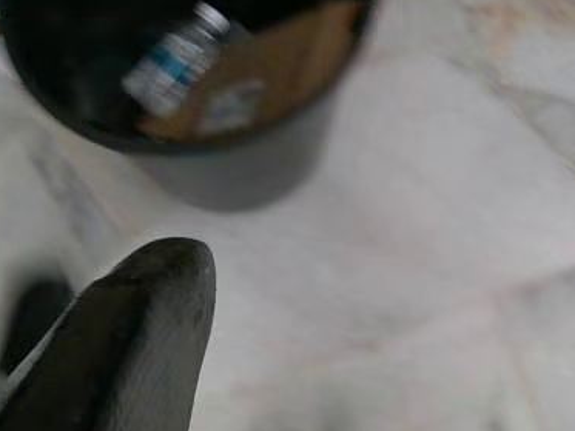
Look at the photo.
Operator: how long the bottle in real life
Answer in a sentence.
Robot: The length of the bottle is about 5.2 in.
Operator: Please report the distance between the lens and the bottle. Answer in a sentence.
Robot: Relative to the camera, the bottle sits at a depth of 27.3 in.
